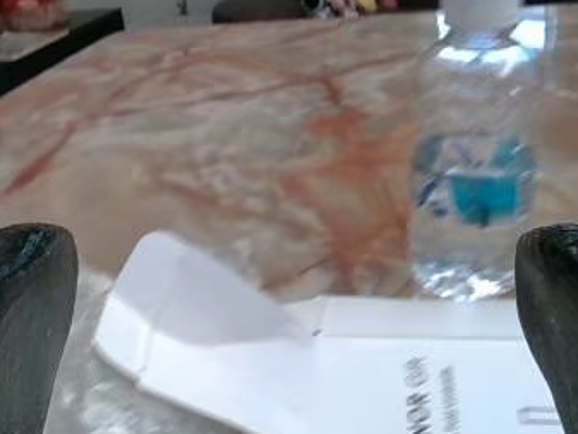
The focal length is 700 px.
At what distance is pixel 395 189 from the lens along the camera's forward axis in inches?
16.98

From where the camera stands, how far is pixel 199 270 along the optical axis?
22.3 centimetres

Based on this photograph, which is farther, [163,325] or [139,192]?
[139,192]

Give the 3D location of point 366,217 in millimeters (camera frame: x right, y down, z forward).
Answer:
(44, -1, 401)

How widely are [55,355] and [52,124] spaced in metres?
0.562

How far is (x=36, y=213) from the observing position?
0.442 metres

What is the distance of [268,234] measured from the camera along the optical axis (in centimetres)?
39.0

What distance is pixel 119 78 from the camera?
0.738 meters

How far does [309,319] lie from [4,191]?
0.306 meters

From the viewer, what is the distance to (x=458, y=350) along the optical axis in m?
0.247

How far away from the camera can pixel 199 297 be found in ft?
0.716

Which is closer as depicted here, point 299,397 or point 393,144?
point 299,397

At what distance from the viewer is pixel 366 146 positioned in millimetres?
496

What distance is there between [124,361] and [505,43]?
0.639ft

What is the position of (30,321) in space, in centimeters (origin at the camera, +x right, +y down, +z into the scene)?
(-3.1, 1.2, 8.1)

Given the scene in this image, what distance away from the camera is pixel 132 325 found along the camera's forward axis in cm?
19.7

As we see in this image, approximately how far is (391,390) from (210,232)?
19.3 cm

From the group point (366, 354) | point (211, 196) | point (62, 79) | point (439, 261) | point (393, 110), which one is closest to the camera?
point (366, 354)

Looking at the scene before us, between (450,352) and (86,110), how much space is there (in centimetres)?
49.2

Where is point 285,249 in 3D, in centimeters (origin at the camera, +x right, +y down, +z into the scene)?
(-0.2, 1.7, 37.3)

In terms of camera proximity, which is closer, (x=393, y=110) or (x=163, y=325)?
(x=163, y=325)

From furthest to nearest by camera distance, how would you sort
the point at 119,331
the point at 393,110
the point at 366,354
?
the point at 393,110 → the point at 366,354 → the point at 119,331

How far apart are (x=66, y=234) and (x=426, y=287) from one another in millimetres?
247
